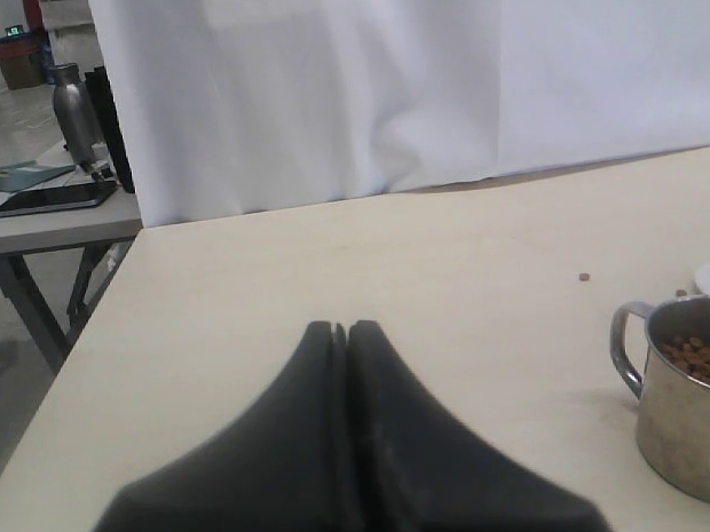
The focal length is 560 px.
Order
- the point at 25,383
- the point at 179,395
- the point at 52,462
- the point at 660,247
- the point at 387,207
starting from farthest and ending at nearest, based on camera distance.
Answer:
1. the point at 25,383
2. the point at 387,207
3. the point at 660,247
4. the point at 179,395
5. the point at 52,462

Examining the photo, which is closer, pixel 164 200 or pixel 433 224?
pixel 433 224

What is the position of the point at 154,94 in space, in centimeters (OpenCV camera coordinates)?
(-22.0, -18.8, 61.2)

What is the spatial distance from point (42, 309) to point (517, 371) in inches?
37.67

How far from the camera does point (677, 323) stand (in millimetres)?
329

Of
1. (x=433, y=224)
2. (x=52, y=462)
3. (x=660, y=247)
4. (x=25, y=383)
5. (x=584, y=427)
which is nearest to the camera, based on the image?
(x=584, y=427)

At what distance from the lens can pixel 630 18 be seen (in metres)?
0.599

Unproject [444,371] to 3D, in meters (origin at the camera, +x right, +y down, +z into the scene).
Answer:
(0.064, 0.075, 0.409)

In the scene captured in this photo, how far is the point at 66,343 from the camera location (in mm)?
1129

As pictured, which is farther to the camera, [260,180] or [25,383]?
[25,383]

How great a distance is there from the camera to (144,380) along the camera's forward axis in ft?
1.456

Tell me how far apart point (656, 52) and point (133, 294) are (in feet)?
2.018

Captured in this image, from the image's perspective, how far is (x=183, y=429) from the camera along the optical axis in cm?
39.4

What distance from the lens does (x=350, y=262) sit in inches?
21.82

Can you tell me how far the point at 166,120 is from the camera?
0.626 meters

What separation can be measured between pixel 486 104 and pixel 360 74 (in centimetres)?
14.3

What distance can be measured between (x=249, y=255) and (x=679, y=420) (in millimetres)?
420

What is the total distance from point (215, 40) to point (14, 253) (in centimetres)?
43.6

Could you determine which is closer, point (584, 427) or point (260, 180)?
point (584, 427)

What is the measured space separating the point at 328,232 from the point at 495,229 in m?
0.177

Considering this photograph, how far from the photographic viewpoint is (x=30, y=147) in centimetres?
314.1

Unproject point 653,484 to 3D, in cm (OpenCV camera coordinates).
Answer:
(16.1, 11.8, 31.5)

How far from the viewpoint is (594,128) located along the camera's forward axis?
648 millimetres
